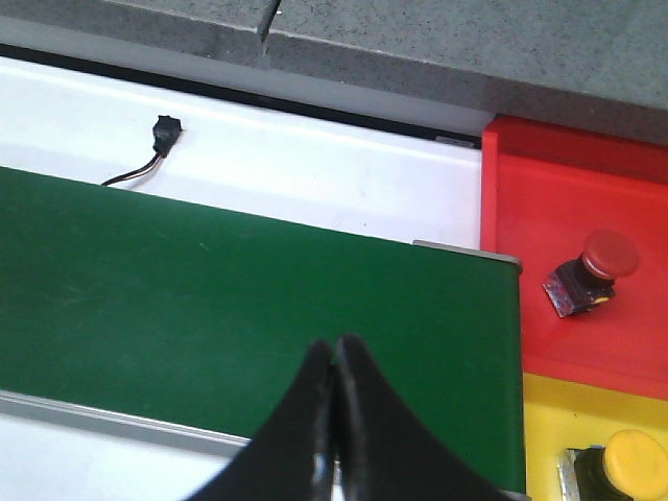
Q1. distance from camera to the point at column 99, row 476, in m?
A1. around 0.334m

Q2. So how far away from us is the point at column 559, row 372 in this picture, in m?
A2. around 0.362m

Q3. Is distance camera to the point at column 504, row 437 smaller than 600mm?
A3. yes

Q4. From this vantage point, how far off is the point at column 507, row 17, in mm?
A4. around 484mm

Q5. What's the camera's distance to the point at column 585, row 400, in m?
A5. around 0.371m

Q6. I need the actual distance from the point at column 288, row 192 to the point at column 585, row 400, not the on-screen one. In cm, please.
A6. around 28.7cm

